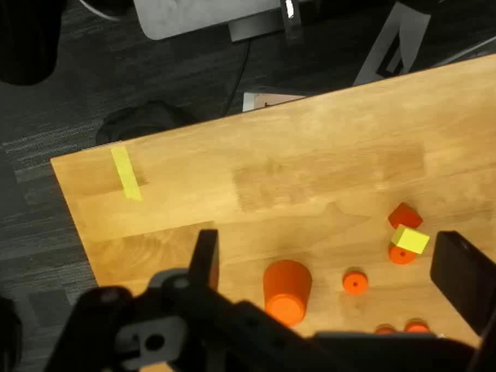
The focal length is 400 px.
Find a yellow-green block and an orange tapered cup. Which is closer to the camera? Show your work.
Yellow-green block: at (410, 239), depth ≈ 52.4 cm
Orange tapered cup: at (286, 275), depth ≈ 59.2 cm
Compare the depths: 52.4 < 59.2
Answer: yellow-green block
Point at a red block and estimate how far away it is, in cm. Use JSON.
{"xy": [405, 216], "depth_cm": 55.6}
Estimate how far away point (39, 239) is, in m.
1.627
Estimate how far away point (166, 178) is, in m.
0.612
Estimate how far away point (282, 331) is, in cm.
8.9
